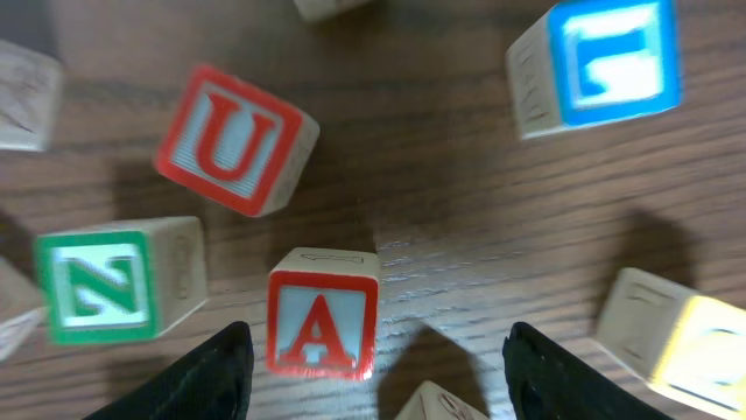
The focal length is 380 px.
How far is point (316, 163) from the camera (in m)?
0.127
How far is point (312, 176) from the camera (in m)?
0.128
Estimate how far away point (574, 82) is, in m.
0.095
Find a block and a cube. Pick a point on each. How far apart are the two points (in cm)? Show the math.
Block: pixel (237, 147), depth ≈ 9.6 cm
Cube: pixel (122, 275), depth ≈ 9.9 cm
Offset across the image ≈ 4.6 cm
Depth offset = 9.9 − 9.6 = 0.3 cm
Distance = √(offset across the image² + depth offset²) = √(4.6² + 0.3²) = 4.6 cm
